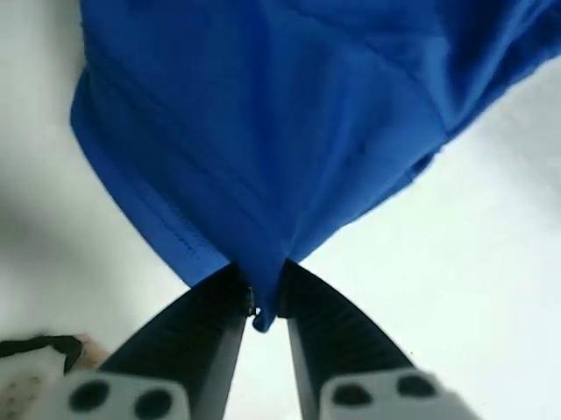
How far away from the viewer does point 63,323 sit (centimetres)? 18.2 centimetres.
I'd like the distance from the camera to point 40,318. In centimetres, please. 18.1 centimetres.
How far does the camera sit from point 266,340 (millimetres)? 192 millimetres.
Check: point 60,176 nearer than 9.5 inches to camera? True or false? True.
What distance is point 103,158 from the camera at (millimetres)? 153 millimetres.
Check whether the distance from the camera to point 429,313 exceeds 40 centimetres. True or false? False.
